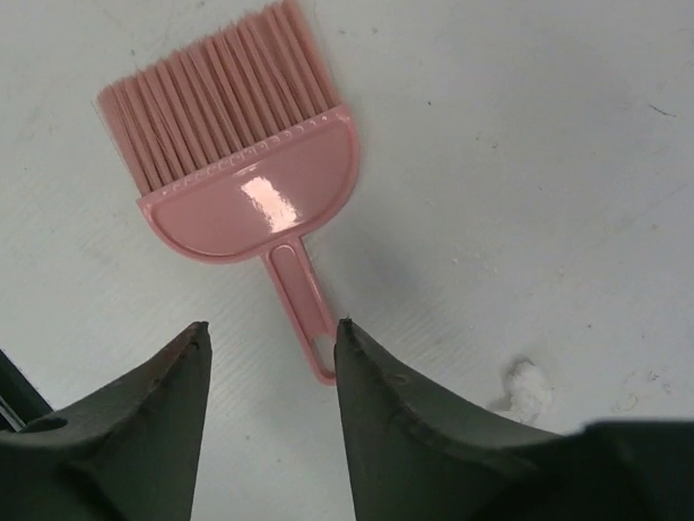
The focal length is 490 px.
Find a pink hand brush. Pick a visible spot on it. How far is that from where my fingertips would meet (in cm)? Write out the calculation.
Where the fingertips would meet: pixel (272, 334), depth ≈ 14.9 cm
Pink hand brush: pixel (227, 119), depth ≈ 25.6 cm
Forward = object depth − fingertip depth = 25.6 − 14.9 = 10.7 cm
Right of the fingertips ≈ -2.4 cm
Down from the fingertips ≈ -10.0 cm
Straight-line distance = √(forward² + right² + down²) = √(10.7² + (-2.4)² + (-10.0)²) = 14.8 cm
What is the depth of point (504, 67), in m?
0.243
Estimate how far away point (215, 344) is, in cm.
26.9
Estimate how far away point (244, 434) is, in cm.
27.0
